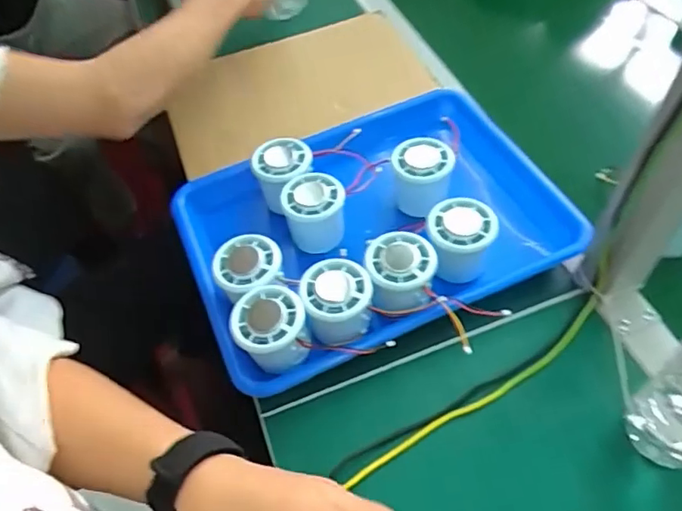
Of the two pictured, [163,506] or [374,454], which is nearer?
[163,506]

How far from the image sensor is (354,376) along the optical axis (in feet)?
1.480

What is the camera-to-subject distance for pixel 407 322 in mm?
435

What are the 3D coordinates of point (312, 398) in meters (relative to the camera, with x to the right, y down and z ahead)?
(-0.023, 0.116, 0.442)

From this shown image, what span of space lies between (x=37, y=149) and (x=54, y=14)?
12.54 inches

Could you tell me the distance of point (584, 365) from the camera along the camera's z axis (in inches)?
17.40

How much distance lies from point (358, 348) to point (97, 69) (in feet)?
1.024

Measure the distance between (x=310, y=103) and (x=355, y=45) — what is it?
0.358ft

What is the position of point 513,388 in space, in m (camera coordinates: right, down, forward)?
(0.136, 0.105, 0.431)

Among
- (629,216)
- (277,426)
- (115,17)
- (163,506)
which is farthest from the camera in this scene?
(115,17)

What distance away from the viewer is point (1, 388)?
30.1cm

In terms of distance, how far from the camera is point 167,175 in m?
1.286

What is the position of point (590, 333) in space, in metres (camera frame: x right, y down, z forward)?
(0.207, 0.065, 0.454)

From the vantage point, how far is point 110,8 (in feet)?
3.744

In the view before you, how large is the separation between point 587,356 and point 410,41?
1.409ft

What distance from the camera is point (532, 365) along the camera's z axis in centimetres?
44.3

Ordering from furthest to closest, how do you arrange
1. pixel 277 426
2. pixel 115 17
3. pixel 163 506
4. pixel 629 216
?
pixel 115 17, pixel 277 426, pixel 629 216, pixel 163 506

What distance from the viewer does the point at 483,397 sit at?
42.8cm

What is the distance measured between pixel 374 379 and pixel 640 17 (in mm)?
1461

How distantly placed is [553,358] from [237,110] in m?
0.551

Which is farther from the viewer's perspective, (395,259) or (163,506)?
(395,259)

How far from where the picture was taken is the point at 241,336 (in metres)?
0.414

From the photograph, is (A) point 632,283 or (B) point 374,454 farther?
(A) point 632,283
